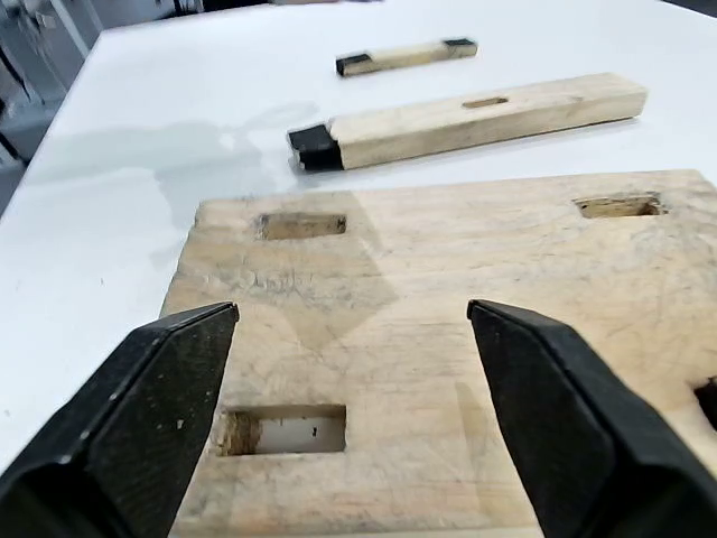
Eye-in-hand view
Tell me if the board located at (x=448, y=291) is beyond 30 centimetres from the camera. no
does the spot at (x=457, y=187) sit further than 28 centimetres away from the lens no
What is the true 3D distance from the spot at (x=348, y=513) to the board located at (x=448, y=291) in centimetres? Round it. 8 centimetres
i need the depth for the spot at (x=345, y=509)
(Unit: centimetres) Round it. 9 centimetres
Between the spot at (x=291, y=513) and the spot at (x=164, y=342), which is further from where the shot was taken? the spot at (x=291, y=513)
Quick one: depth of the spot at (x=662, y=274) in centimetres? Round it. 12 centimetres
